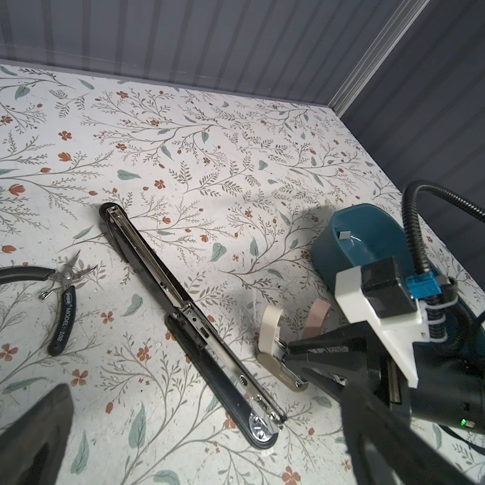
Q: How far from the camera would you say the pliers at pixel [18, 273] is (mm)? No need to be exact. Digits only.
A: 256
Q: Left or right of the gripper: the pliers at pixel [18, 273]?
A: left
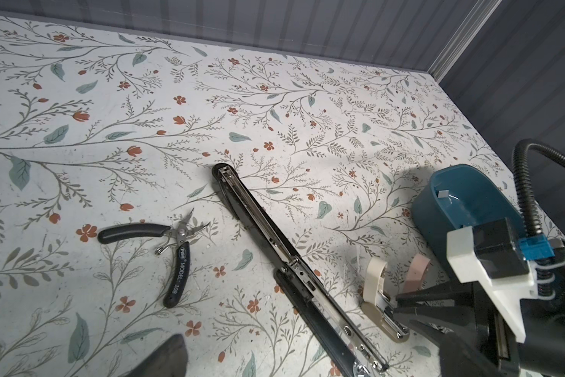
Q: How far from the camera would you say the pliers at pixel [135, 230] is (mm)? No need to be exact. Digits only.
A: 256
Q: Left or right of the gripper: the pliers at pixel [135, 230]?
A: left
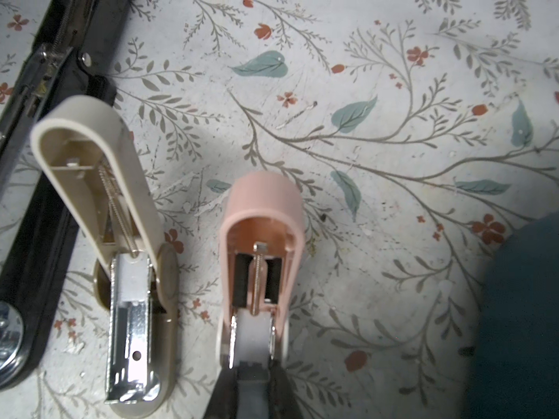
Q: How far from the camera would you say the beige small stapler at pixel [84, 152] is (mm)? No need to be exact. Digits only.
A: 76
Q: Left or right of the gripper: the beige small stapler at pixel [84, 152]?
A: left
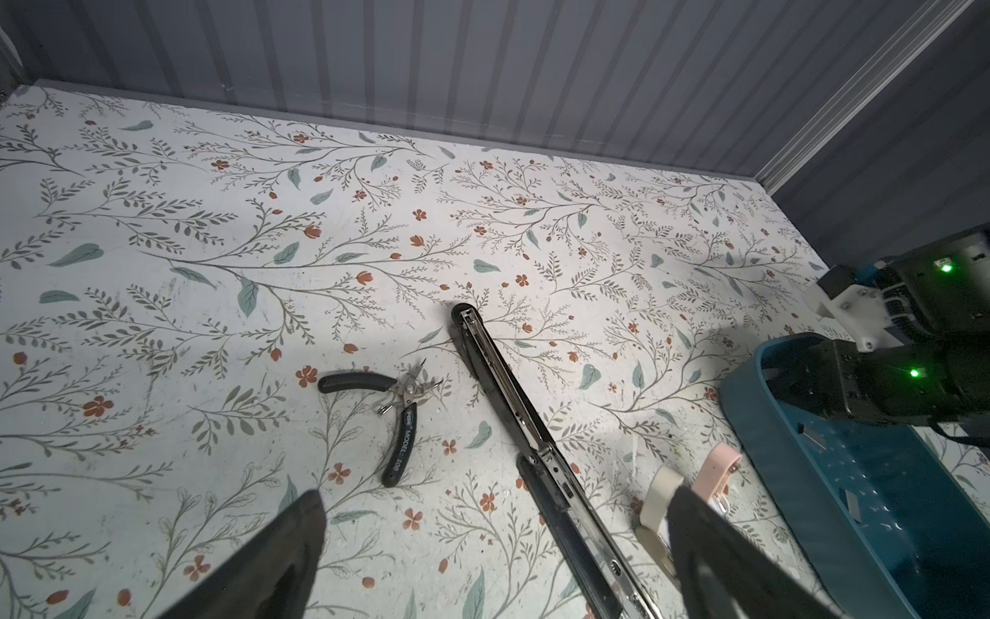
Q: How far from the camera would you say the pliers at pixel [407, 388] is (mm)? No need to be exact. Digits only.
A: 293
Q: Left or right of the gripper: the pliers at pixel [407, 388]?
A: left
